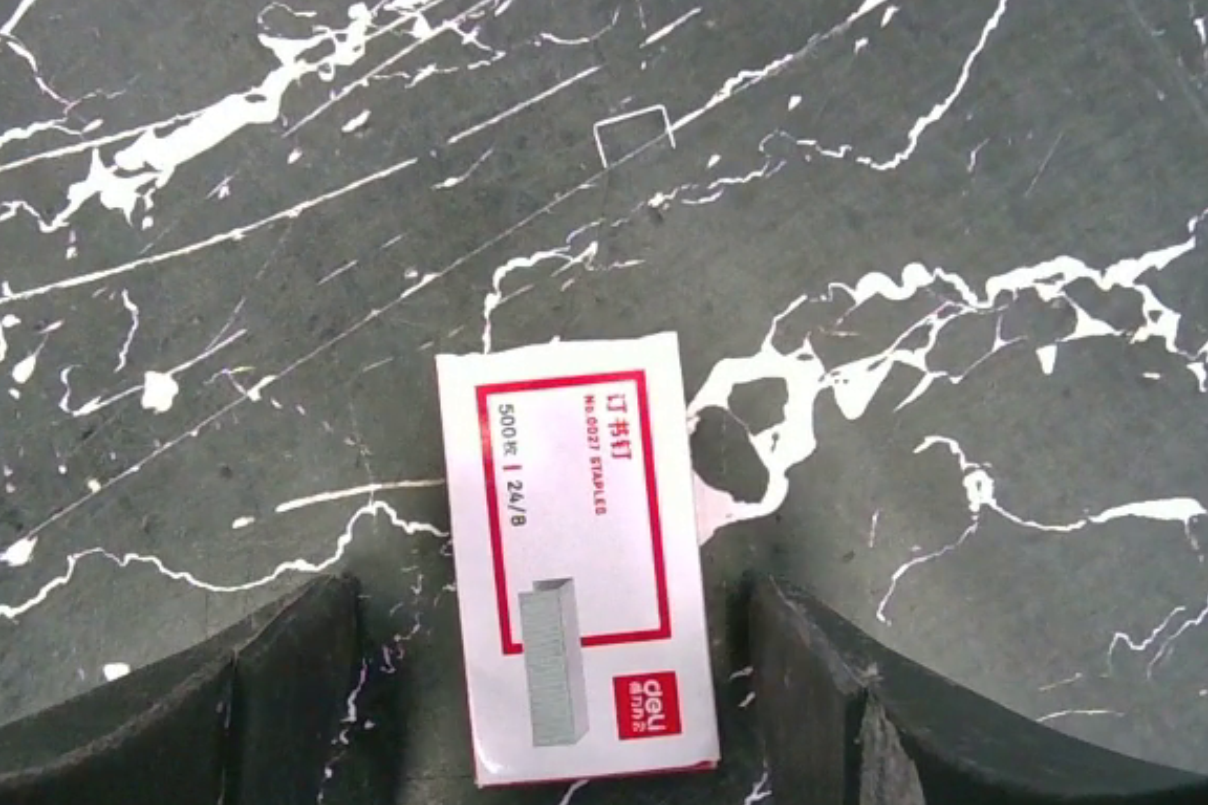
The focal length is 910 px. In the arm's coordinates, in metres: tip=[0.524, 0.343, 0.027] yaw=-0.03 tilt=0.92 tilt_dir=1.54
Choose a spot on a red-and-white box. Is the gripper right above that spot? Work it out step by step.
Red-and-white box: at (563, 411)
Spot straight below the gripper: (545, 596)
Gap right in the image ≈ 0.004 m
Gap up in the image ≈ 0.029 m
Image right, in the arm's axes = (cos(yaw), sin(yaw)) = (cos(-0.03), sin(-0.03)) = (1.000, -0.030)
Image up, in the arm's axes = (-sin(yaw), cos(yaw)) = (0.030, 1.000)
Move = gap right × image right + gap up × image up = 0.004 × (1.000, -0.030) + 0.029 × (0.030, 1.000) = (0.005, 0.029) m
New position = tip + move = (0.524, 0.343) + (0.005, 0.029) = (0.529, 0.372) m
Length of the move = √(0.005² + 0.029²) = 0.029 m
Lined up (within 0.02 m)? 0.029 ≥ 0.02, so no
